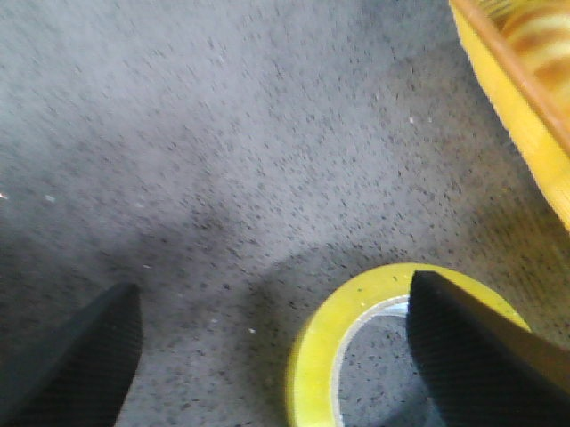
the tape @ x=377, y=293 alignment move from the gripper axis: 1.6 inches right / 1.4 inches down
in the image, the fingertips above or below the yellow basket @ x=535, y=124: below
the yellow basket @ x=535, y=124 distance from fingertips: 7.4 inches
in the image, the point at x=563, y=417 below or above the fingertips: below
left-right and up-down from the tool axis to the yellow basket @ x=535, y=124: 5.2 inches right / 1.0 inches up
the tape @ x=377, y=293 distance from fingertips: 3.3 inches
